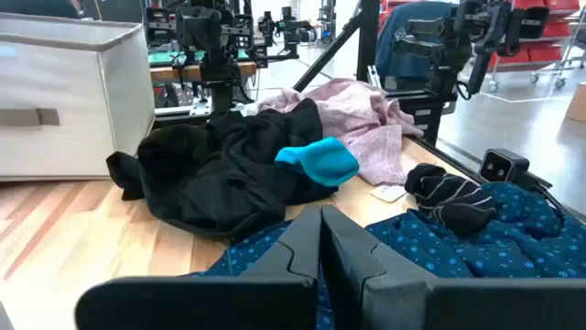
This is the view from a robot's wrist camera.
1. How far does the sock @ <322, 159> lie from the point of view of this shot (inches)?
It's roughly 15.7 in from the lens.
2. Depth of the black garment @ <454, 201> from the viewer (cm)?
It's roughly 33.2 cm from the lens.
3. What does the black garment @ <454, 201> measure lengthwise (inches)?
close to 4.5 in
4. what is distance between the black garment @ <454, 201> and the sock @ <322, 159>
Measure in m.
The distance is about 0.165 m.
